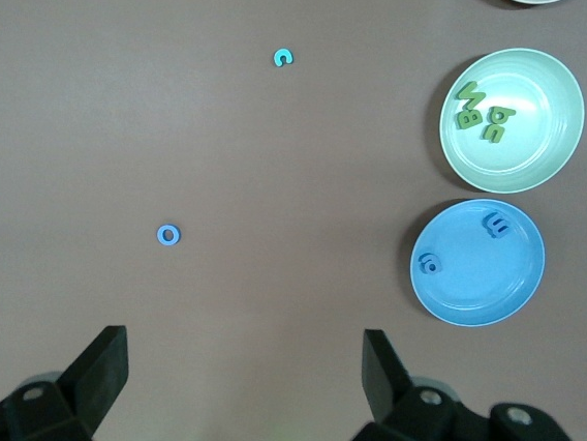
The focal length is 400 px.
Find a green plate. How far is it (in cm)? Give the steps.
Location: (512, 119)
Edges: (512, 49), (512, 192)
Size in pixels = 192 - 49 = 143 px
True size ≈ 19.6 cm
Distance from the camera = focal length * true size / size in pixels = 400 * 19.6 / 143 = 54.8 cm
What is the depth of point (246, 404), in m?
0.661
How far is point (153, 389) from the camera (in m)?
0.660
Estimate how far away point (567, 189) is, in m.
0.591
